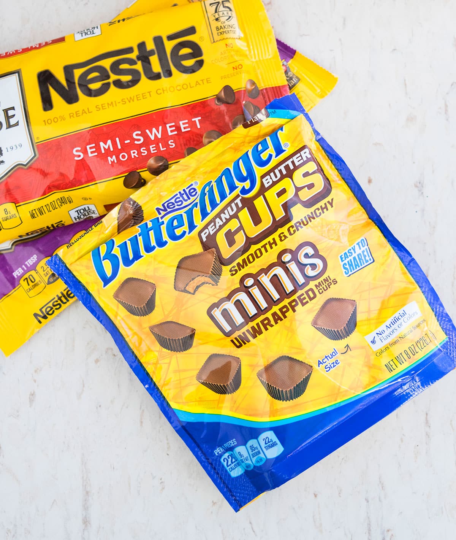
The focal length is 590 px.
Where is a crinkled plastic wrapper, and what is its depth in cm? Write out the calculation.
Position in the image: (263, 303)
Opposite edges: (162, 177), (366, 426)
Span in pixels = √((366 − 162)² + (426 − 177)²) = 322 px
Physical span ≈ 21.0 cm
Distance = focal length × physical span / span in pixels = 590 × 21.0 / 322 = 38.5 cm
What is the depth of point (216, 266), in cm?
38.2
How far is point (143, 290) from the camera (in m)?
0.39
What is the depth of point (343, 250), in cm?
38.2
